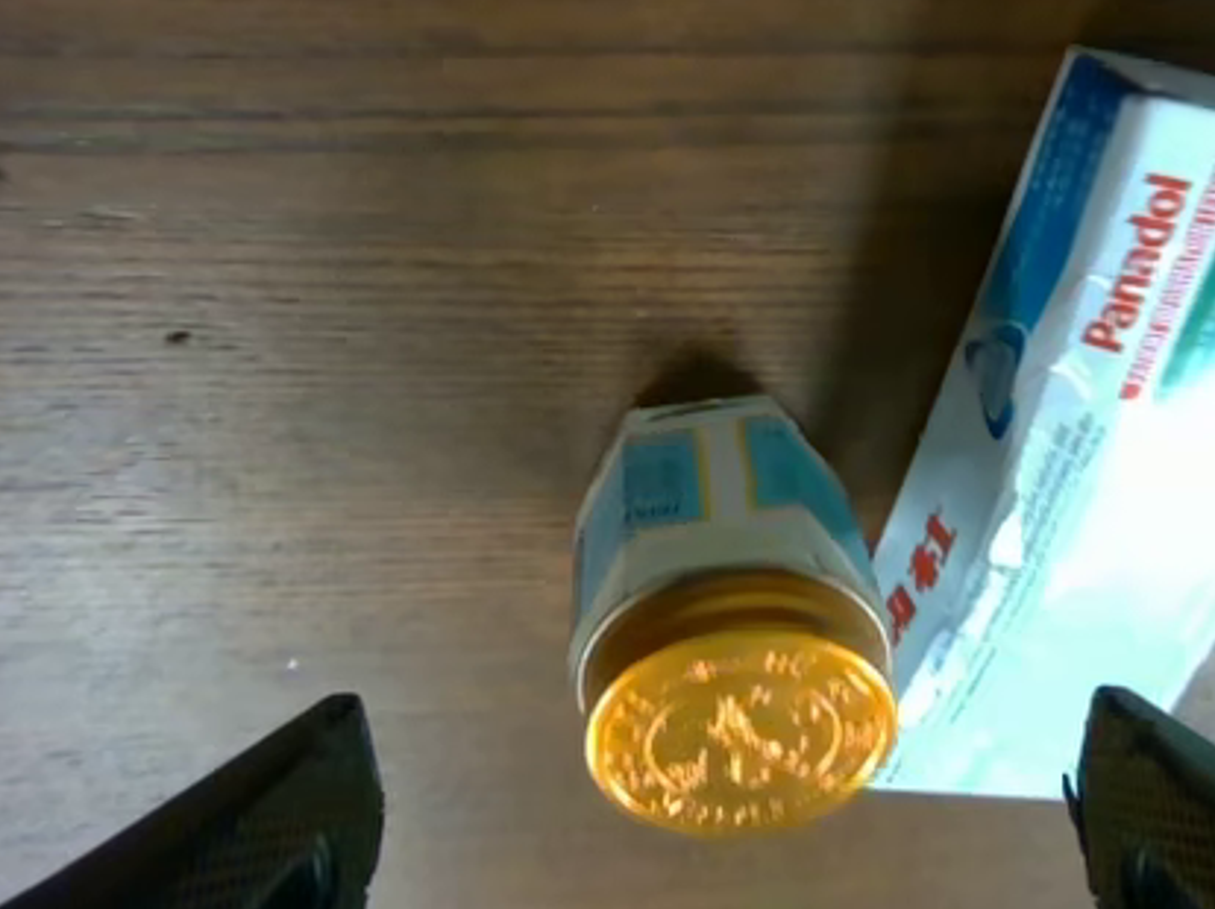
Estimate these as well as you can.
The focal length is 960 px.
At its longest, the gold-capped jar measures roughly 5.9 cm.
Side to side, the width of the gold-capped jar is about 3.5 cm.
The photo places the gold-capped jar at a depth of 9.7 cm.
